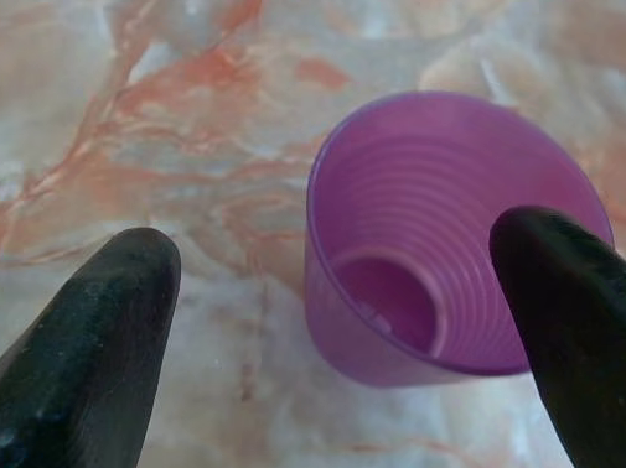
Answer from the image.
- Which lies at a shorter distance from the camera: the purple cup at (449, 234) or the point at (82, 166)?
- The purple cup at (449, 234).
